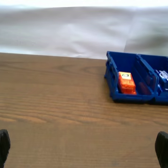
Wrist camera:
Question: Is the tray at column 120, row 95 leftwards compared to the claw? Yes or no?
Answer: No

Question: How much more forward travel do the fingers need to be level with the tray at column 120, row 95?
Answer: 10 inches

